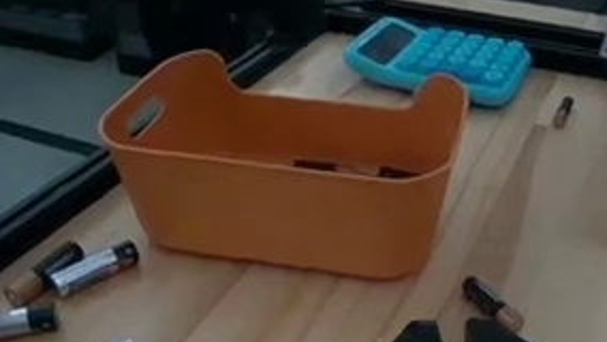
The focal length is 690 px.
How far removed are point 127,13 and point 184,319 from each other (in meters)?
2.48

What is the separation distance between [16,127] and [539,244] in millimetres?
2272

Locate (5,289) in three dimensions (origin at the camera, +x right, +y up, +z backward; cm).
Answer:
(-16.3, -6.7, -39.6)

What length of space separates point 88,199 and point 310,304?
0.18 m

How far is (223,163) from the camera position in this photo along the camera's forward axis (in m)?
0.37

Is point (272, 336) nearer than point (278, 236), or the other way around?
point (272, 336)

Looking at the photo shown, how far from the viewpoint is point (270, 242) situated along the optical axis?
0.40 m

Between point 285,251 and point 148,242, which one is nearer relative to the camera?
point 285,251

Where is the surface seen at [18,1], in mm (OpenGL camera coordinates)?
(-1104, 653, -2901)

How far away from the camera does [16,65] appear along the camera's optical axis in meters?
2.85

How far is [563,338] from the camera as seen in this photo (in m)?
0.35

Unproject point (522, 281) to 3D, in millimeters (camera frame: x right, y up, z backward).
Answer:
(130, -65, -396)

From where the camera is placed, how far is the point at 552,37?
26.70 inches

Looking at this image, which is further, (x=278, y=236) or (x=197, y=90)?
(x=197, y=90)

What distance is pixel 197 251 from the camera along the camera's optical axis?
0.42 metres

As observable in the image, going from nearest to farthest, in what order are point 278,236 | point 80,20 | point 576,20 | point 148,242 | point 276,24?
1. point 276,24
2. point 278,236
3. point 148,242
4. point 576,20
5. point 80,20

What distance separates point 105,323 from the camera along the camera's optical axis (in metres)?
0.38

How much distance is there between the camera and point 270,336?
369 millimetres

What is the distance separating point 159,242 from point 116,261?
29mm

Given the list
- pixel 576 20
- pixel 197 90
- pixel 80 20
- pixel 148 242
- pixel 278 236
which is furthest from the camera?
pixel 80 20

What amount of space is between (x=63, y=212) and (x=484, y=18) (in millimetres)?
474

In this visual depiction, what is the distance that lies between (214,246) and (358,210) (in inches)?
3.78

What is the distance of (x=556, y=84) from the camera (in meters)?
0.62
